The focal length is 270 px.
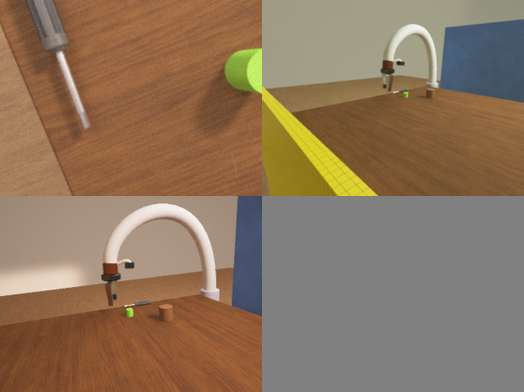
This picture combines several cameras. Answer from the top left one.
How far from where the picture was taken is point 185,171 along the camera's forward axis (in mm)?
183

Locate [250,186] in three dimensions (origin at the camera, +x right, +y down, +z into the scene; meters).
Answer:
(0.079, 0.059, 0.189)

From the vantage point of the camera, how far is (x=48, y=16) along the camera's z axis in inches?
5.84

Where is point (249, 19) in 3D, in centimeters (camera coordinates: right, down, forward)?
(7.6, -5.0, 17.5)

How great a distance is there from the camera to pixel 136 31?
16.9 cm

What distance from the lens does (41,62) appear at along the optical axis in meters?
0.165

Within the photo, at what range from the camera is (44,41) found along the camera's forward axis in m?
0.152

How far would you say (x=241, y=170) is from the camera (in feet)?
0.613

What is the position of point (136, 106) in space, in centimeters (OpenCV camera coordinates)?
(0.3, 0.5, 17.5)

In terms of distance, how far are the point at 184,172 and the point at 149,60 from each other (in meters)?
0.077

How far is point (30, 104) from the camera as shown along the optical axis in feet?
2.609

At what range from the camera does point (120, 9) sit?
0.545 ft

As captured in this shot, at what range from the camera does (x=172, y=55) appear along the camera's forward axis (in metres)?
0.173
